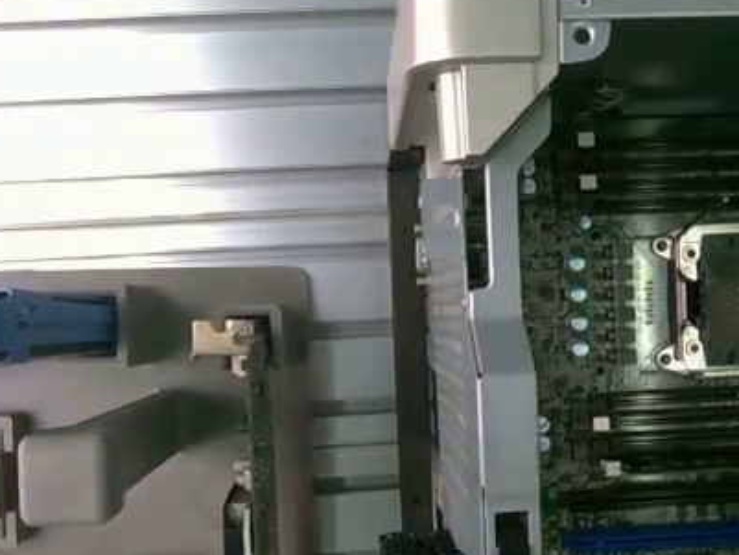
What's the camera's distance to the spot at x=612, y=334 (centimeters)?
Estimated at 35.3 cm.
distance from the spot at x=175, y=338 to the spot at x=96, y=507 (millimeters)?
Estimated: 149 mm.
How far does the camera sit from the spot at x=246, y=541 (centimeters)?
Maybe 28.6 cm.
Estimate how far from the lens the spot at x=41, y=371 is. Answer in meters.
About 0.363 m.
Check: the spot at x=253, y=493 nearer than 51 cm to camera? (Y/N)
Y
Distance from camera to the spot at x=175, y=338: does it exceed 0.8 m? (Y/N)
N
